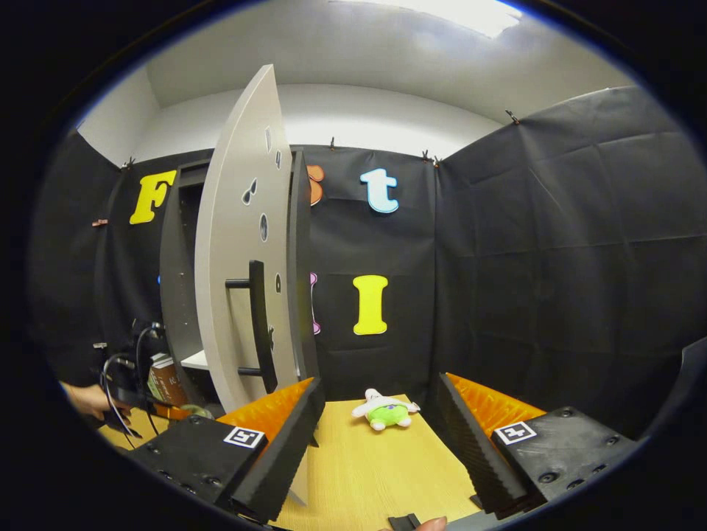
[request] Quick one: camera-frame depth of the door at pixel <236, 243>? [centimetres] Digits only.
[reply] 22.8
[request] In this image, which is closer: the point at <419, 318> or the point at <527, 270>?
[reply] point at <527, 270>
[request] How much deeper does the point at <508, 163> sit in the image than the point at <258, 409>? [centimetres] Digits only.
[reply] 61.0
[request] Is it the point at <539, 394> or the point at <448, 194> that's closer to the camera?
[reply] point at <539, 394>
